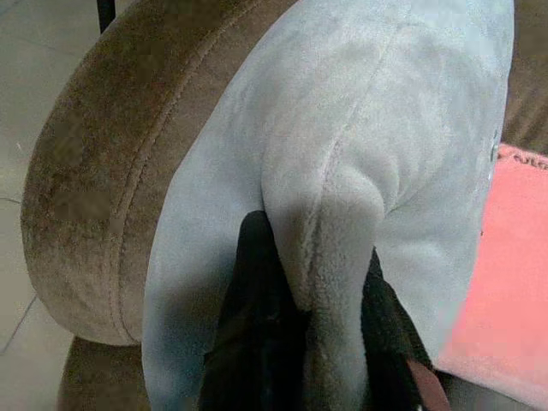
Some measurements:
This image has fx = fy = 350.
Prompt: How far from the camera would you say the spot at (73,300) is? Roughly is fine.
Response: approximately 25 cm

Prompt: Along the optical axis, what's the offset from the spot at (457,257) to the spot at (491,336)? Roughly is fine.
Response: approximately 16 cm

Prompt: More than 5 cm between the camera and the spot at (380,176)? Reply YES or NO.
Response: YES

Prompt: How far is the spot at (491,336) to the spot at (380,176)? Roughly is fine.
Response: approximately 30 cm

Prompt: Estimate how far from the lens the spot at (247,166) is. Roughly is fine.
Response: approximately 9 cm

